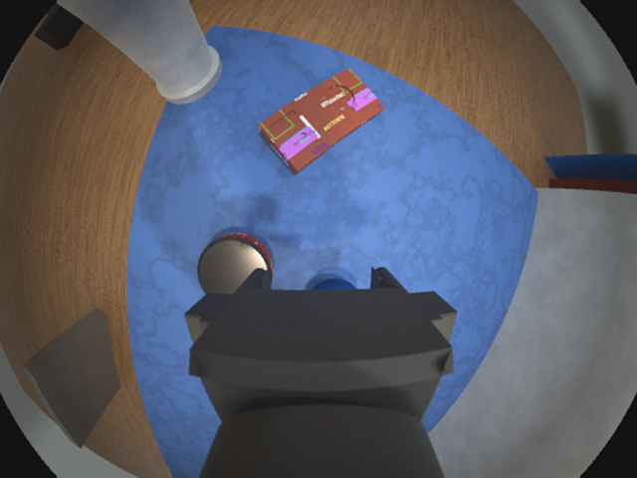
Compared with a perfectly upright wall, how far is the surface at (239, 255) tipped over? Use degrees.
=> 90
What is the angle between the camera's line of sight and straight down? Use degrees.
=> 13
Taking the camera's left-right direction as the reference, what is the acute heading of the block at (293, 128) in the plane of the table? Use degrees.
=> 40
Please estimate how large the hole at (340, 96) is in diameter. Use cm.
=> 3.3
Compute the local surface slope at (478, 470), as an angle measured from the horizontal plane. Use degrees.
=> 90
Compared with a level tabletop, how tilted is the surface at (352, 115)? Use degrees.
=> 1
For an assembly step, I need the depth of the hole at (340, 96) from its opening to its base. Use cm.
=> 0.5
